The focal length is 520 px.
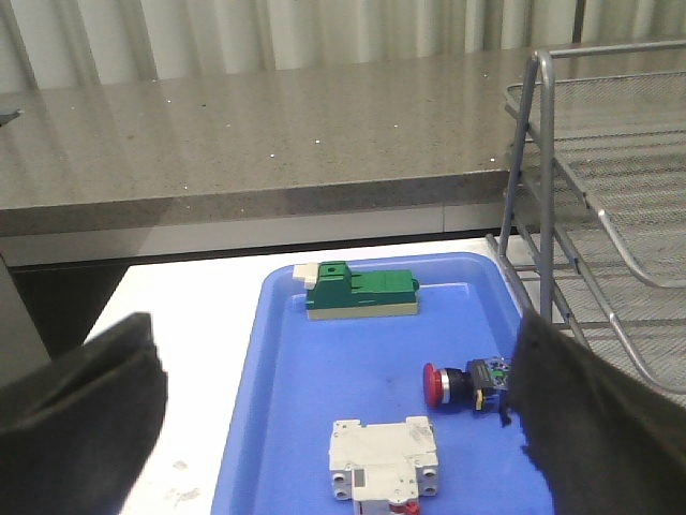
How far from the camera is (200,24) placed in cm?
111.1

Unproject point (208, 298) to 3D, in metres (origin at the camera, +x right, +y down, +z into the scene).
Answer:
(-0.157, 0.075, 0.610)

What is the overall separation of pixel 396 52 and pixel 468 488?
0.954 meters

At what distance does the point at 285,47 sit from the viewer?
1115 millimetres

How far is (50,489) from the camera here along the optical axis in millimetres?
69

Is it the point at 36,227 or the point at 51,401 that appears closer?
the point at 51,401

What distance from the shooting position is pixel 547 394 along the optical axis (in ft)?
0.304

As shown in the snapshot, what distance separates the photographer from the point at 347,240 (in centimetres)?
68.0

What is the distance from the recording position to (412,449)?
37.4 cm

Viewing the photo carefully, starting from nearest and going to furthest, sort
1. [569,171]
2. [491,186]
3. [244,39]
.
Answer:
[569,171] → [491,186] → [244,39]

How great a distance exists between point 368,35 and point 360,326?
760 millimetres

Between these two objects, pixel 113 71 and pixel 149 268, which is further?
pixel 113 71

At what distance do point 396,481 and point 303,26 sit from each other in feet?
3.145

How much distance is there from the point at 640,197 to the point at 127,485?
0.444 meters

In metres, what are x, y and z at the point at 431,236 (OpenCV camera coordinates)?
(0.113, 0.004, 0.675)

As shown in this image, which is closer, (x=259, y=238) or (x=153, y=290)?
(x=153, y=290)

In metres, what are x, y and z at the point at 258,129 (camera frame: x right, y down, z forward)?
(-0.133, -0.163, 0.824)

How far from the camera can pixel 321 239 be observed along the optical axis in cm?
67.9

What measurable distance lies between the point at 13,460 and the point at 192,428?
16.67 inches

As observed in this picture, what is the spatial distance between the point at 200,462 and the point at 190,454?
0.014m

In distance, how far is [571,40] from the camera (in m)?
1.153

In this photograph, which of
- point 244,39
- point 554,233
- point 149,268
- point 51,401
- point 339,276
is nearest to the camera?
point 51,401

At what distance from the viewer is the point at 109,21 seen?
1.111 meters
